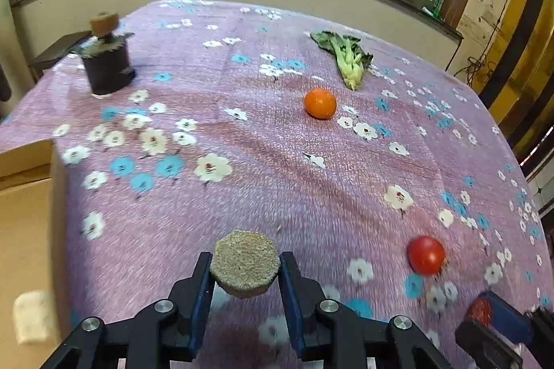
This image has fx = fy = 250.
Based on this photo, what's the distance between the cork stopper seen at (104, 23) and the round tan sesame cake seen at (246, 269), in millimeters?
272 mm
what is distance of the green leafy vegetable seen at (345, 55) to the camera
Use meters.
0.308 m
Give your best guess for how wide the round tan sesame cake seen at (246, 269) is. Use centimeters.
2.9 cm
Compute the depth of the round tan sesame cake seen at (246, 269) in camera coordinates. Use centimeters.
10.2 cm
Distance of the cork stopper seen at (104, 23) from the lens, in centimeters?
18.4 cm
